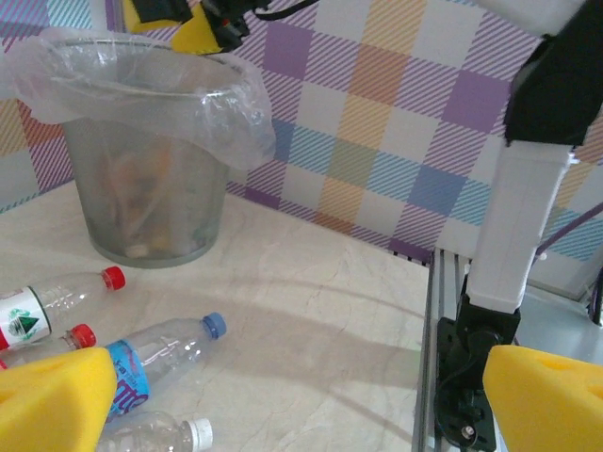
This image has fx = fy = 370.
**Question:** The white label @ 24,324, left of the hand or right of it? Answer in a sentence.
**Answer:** In the photo, the white label @ 24,324 is found to the left of the gripper.

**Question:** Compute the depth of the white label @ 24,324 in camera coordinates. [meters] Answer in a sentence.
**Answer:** The estimated depth of the white label @ 24,324 from the camera is 0.400 m.

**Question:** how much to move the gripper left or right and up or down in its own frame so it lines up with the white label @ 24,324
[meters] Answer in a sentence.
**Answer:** The alignment correction needed for the white label @ 24,324 in the tool frame is 0.297 m left and 0.198 m down.

